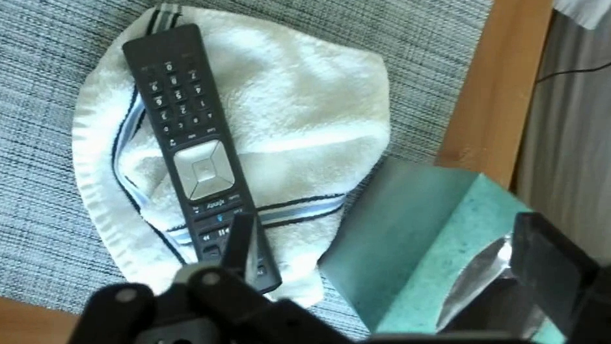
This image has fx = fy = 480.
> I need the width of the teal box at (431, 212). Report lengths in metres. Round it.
I'd put it at 0.11 m.
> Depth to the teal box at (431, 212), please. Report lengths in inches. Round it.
Estimated at 11 in.
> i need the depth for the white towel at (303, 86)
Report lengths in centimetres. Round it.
That's 33 cm.
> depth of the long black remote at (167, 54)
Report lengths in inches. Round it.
12 in.
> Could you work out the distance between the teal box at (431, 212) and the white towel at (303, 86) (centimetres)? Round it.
About 13 cm, straight-line.
